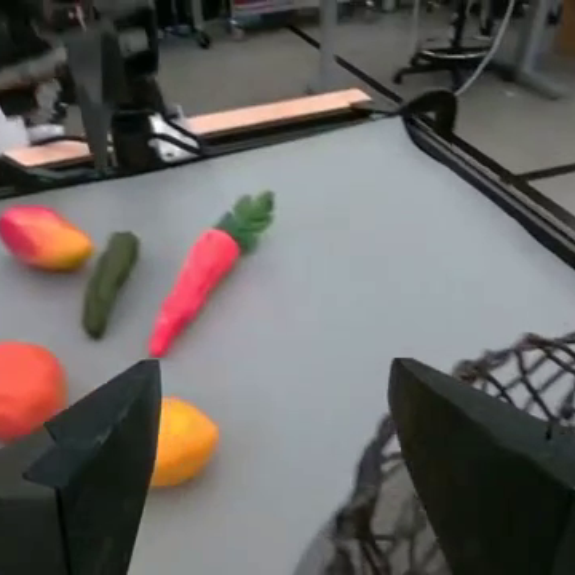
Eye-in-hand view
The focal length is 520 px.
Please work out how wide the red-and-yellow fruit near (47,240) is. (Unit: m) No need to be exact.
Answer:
I'd estimate 0.06 m.
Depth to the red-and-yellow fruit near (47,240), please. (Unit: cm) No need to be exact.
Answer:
Around 51 cm.
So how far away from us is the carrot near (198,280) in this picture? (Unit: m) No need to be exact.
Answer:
Estimated at 0.46 m.
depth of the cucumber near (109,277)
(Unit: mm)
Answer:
Depth: 480 mm.
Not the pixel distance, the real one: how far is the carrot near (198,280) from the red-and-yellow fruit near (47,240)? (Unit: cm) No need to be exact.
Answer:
Roughly 16 cm.
